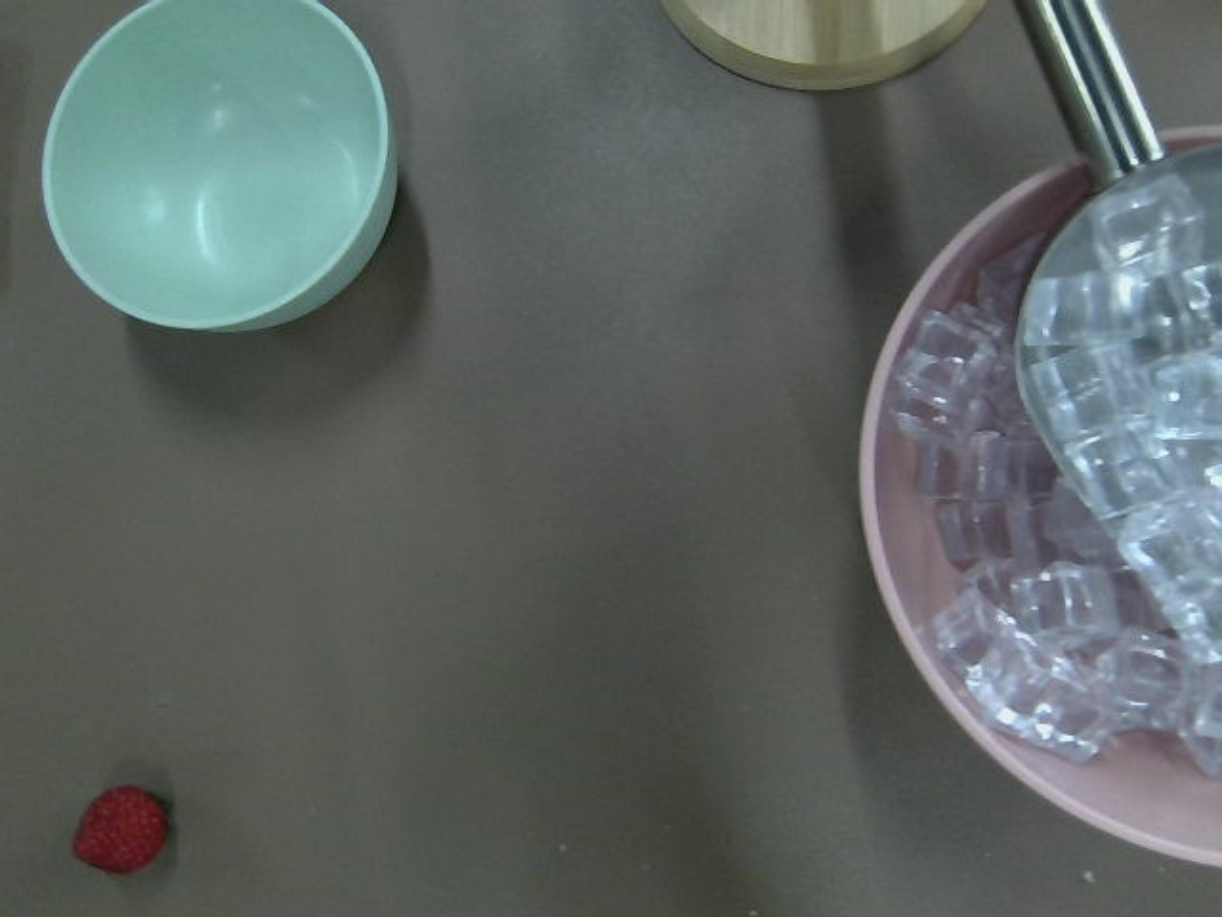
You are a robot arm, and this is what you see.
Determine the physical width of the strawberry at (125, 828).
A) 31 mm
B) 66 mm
A) 31 mm
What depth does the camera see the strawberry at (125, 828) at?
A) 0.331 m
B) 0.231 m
A) 0.331 m
